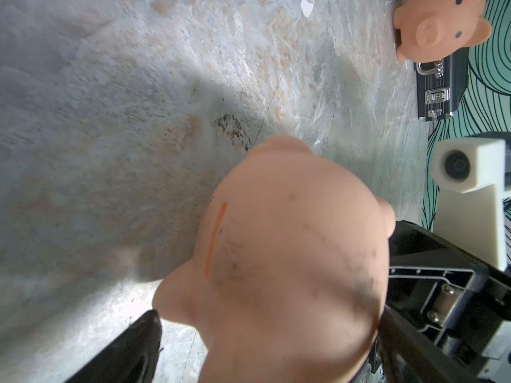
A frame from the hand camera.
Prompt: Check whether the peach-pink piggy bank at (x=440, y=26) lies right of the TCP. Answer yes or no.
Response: Yes.

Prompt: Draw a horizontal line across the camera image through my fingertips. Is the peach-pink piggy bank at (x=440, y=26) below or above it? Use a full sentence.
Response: The peach-pink piggy bank at (x=440, y=26) appears above the fingertips in the camera image.

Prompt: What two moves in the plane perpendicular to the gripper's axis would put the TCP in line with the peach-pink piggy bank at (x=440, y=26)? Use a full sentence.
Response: Aligning the claw with the peach-pink piggy bank at (x=440, y=26) in gripper coordinates takes 9.5 in right and 5.9 in up.

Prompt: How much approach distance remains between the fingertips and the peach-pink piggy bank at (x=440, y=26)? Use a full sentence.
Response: Ignoring sideways offset, the peach-pink piggy bank at (x=440, y=26) is ahead of the fingertips along the tool axis by 11.8 in.

